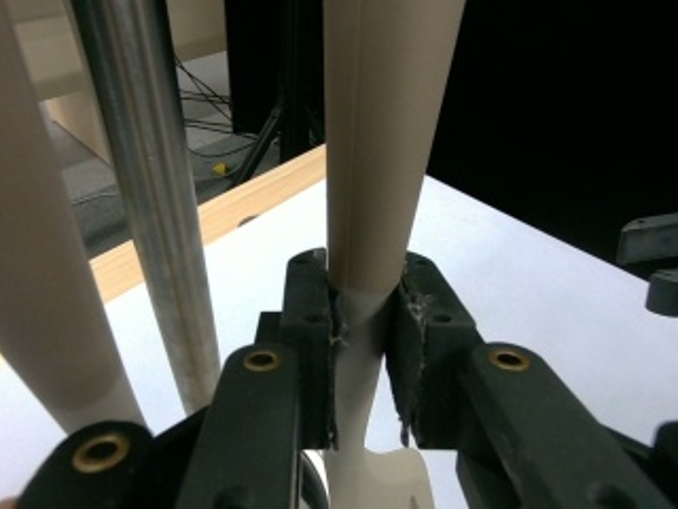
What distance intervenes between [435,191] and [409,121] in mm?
564

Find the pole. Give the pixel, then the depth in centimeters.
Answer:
[151,211], 11.2 centimeters

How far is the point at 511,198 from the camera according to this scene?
1.287 m

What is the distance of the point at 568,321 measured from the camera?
460 mm

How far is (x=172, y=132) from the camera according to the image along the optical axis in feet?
0.339

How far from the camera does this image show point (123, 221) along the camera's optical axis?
153.1 centimetres

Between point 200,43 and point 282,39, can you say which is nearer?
point 282,39

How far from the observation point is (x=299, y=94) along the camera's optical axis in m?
1.511

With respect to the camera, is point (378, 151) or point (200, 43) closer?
point (378, 151)

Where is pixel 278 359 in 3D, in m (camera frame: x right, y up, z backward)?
(-0.009, -0.016, -0.070)

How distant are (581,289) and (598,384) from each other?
0.118 meters

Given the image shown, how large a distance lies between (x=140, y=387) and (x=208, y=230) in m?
0.225

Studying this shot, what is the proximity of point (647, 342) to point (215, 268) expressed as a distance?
16.90 inches

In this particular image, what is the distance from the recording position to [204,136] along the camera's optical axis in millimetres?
1912

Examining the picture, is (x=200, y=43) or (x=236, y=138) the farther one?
(x=236, y=138)

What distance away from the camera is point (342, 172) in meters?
0.071

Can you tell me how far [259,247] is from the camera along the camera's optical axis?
1.672 feet

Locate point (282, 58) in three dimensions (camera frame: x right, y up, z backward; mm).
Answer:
(-178, 619, -1443)
